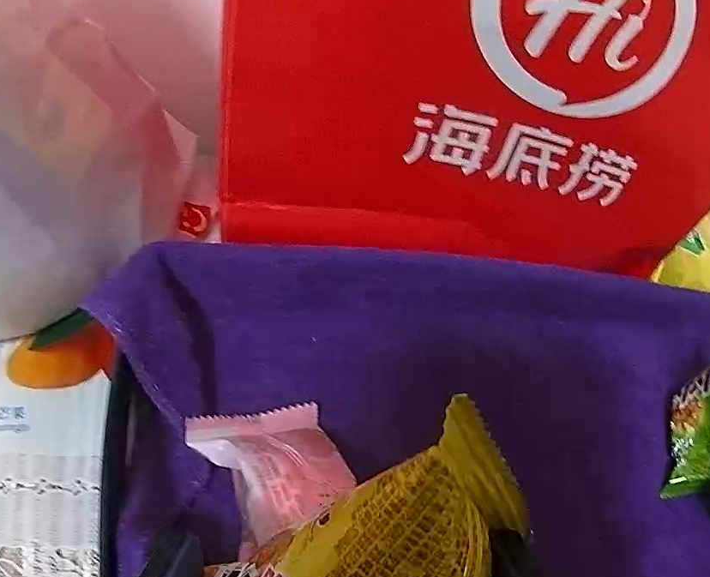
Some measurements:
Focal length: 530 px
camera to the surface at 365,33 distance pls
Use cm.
approx. 15.2 centimetres

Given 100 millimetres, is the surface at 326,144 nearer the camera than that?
no

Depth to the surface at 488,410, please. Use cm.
approx. 21.4 centimetres

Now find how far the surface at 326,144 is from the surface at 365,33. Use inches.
approx. 1.8 inches

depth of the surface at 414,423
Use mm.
approx. 203 millimetres

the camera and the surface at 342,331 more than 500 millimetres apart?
no

